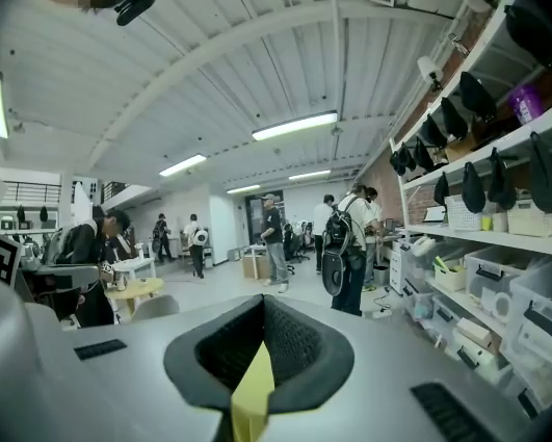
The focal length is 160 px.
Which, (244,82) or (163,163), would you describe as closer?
(244,82)

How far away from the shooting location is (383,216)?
11.283ft

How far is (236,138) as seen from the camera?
268.7 centimetres

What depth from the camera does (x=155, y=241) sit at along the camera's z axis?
400.8 centimetres

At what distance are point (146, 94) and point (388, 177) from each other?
4.222 m

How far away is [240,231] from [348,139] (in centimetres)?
457.2

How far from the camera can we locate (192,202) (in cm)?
469.0

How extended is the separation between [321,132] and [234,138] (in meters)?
1.671

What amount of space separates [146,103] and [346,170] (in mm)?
5007

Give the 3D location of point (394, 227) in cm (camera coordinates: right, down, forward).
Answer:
(211.3, 11.4, 246.3)

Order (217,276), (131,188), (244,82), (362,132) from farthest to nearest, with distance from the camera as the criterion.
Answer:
(131,188), (217,276), (362,132), (244,82)

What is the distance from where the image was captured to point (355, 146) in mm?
3405

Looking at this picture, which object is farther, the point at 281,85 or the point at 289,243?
the point at 289,243

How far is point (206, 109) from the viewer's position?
1797 millimetres

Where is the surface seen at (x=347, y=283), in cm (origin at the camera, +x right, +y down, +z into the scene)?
(75.4, 65.0, 151.9)

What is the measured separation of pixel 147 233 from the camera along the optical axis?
4.865 m

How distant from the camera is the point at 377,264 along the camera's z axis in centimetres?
252.5

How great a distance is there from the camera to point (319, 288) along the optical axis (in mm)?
2504

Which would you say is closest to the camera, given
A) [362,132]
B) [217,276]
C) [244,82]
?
[244,82]

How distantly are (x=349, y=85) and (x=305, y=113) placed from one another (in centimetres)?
78.6

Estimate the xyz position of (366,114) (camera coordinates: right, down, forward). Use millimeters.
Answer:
(1577, -1810, 2214)

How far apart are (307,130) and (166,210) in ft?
16.531

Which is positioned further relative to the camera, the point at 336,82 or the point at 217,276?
the point at 217,276
